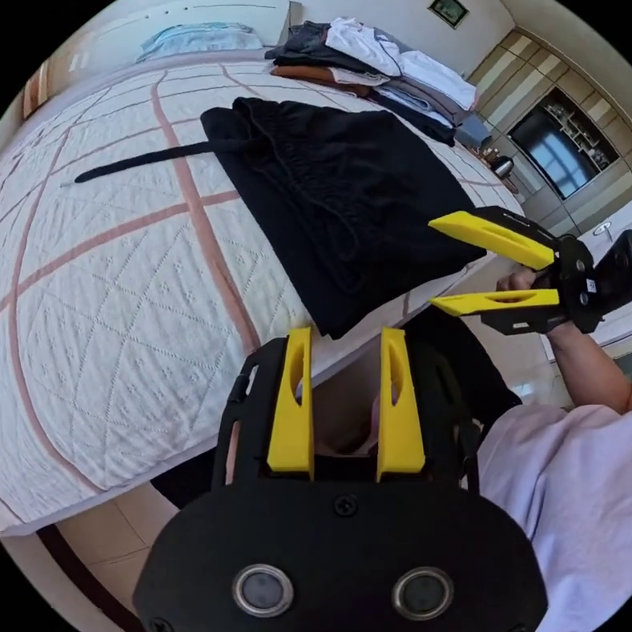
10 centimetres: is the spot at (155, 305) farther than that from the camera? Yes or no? Yes
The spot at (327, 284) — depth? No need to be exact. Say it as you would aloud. Twenty-one centimetres
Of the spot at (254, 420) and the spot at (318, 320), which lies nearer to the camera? The spot at (254, 420)
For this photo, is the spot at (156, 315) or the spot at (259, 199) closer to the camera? The spot at (156, 315)
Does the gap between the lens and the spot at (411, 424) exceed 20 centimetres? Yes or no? No
